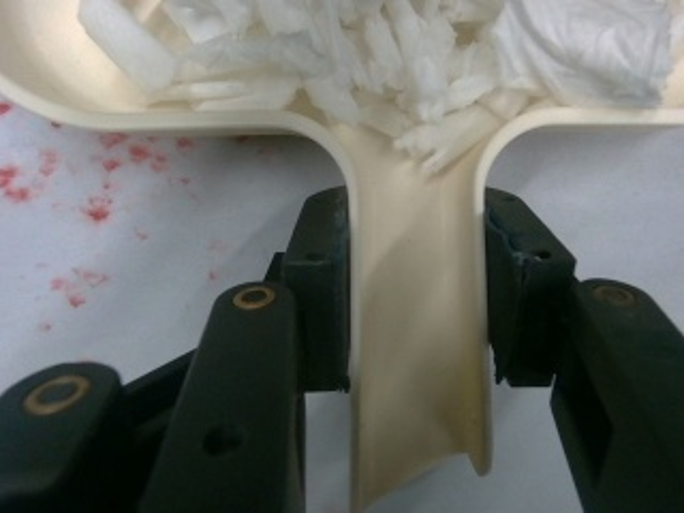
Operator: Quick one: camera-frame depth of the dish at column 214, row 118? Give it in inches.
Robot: 3.4
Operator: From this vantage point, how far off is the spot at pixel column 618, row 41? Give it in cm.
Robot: 8.3
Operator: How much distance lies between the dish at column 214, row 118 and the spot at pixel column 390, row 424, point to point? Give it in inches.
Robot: 2.8
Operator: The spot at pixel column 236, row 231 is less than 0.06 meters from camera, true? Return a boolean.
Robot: False
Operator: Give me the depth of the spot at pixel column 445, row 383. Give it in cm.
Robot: 9.7
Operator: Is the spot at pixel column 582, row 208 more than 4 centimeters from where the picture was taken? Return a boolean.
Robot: True
